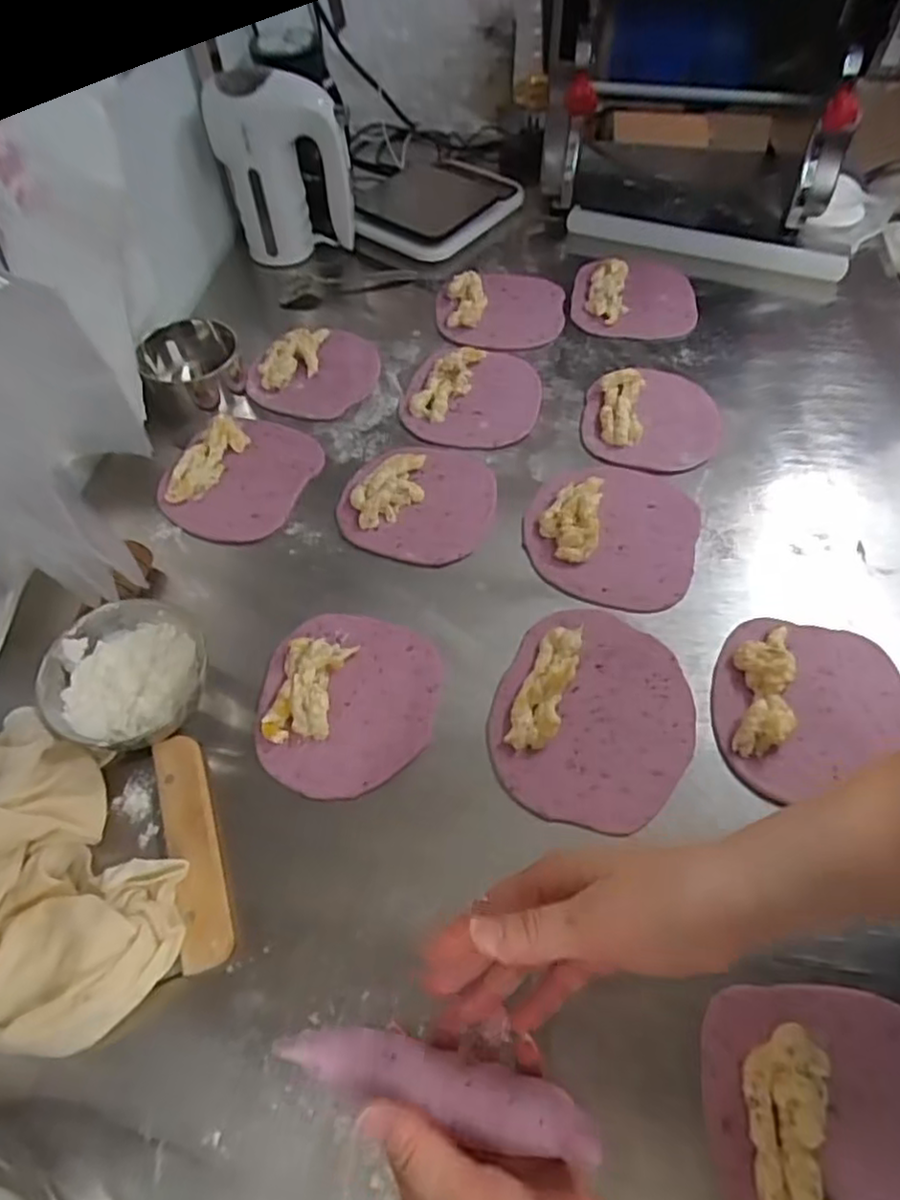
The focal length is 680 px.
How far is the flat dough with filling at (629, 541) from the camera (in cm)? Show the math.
Edges: (522, 537), (699, 537)
Real size ~ 15.0 cm
Apparent size = 699 - 522 = 177 px
Distance = focal length * real size / apparent size = 680 * 15.0 / 177 = 57.6 cm
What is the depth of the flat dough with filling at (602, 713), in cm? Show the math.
Edges: (594, 609), (594, 832)
Real size ~ 16.0 cm
Apparent size = 832 - 609 = 223 px
Distance = focal length * real size / apparent size = 680 * 16.0 / 223 = 48.8 cm
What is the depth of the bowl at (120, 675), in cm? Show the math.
Edges: (37, 674), (206, 673)
Real size ~ 12.1 cm
Apparent size = sqrt((206 - 37)**2 + (674 - 673)**2) = 169 px
Distance = focal length * real size / apparent size = 680 * 12.1 / 169 = 48.7 cm
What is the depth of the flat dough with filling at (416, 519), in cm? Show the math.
Edges: (336, 507), (496, 507)
Real size ~ 14.1 cm
Apparent size = 496 - 336 = 160 px
Distance = focal length * real size / apparent size = 680 * 14.1 / 160 = 59.9 cm
